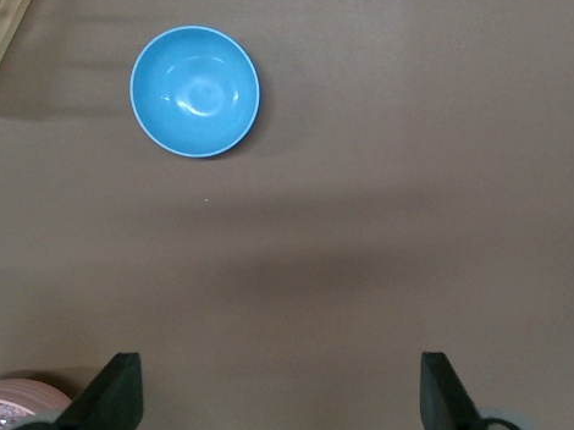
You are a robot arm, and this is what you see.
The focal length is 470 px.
offset fingertips→the blue bowl @ (193,81), gripper frame, all three axes
Give it in cm. No need to be exact.
Left 12 cm, up 14 cm, forward 38 cm
